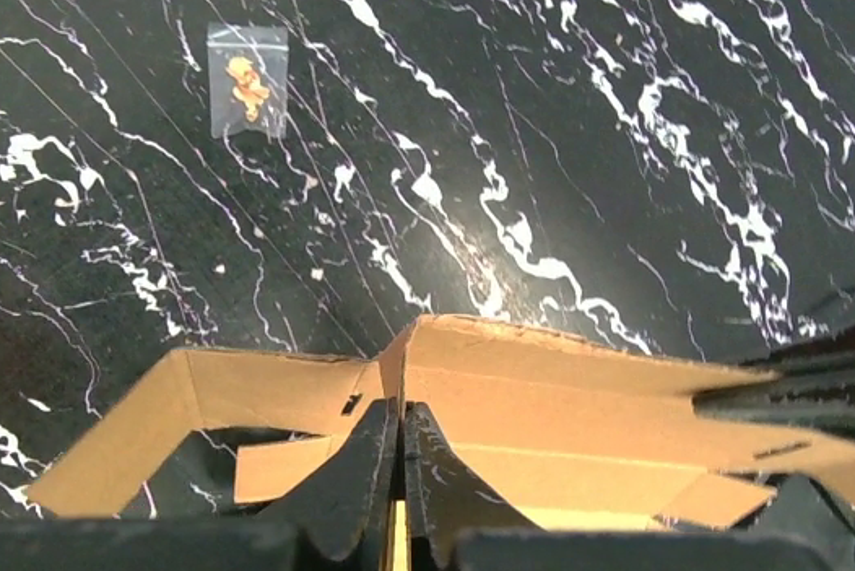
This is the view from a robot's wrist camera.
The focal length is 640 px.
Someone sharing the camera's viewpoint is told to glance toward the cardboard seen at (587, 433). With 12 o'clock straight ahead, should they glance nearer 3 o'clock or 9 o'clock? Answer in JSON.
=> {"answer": "3 o'clock"}
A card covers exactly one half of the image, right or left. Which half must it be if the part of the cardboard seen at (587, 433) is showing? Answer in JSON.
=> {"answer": "left"}
